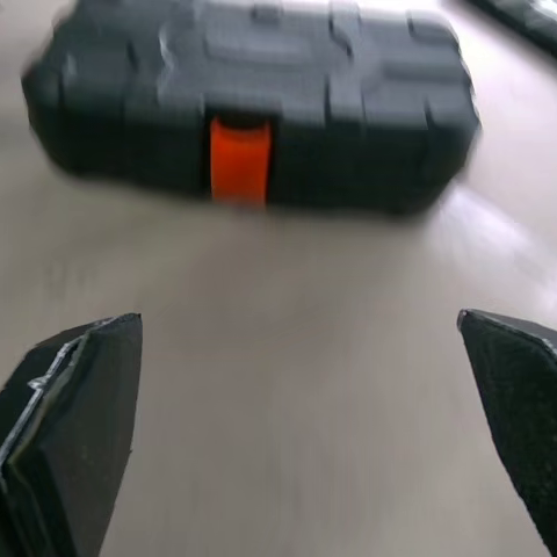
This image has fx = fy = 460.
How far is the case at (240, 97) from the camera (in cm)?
24.0
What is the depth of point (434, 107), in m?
0.236
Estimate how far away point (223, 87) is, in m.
0.232
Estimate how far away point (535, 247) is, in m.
0.237
